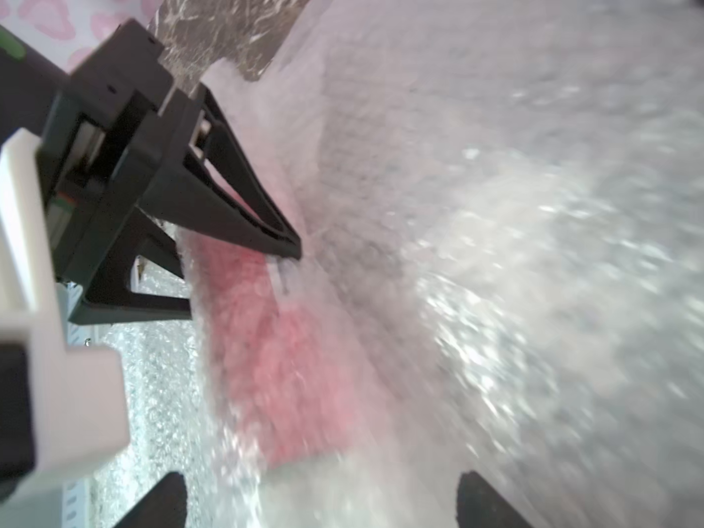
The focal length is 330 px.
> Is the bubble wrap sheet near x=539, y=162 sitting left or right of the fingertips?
right
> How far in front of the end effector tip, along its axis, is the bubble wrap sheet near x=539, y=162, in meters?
0.088
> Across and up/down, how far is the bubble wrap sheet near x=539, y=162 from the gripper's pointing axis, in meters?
right: 0.092; up: 0.073
